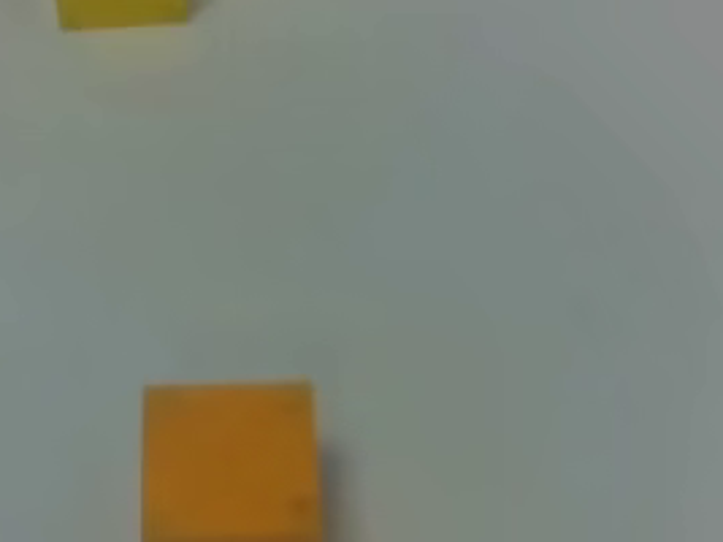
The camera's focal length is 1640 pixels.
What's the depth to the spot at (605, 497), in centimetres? 41.9 centimetres
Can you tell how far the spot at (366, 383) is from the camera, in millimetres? 437 millimetres
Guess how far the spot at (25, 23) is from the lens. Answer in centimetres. 51.8 centimetres
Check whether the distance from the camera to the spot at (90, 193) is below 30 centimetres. no
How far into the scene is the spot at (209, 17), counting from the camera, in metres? 0.525 metres
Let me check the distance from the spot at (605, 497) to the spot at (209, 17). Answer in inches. 8.1 inches
